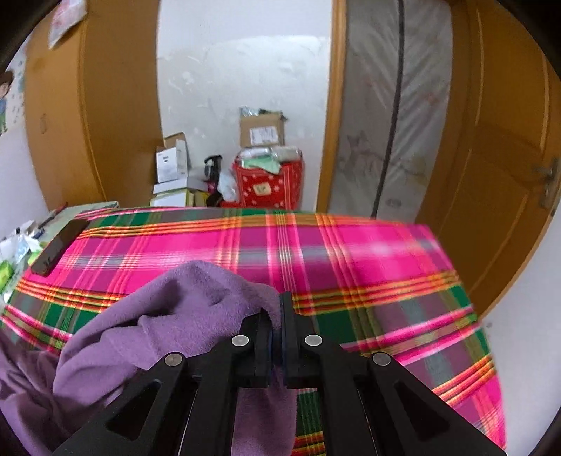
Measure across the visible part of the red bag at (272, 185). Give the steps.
Physical span ≈ 29.9 cm
Endpoints: (238, 187), (301, 184)
Span in the image = √((301 − 238)² + (187 − 184)²) = 63 px
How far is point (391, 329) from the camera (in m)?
0.188
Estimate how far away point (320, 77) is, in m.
0.801
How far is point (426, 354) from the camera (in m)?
0.160
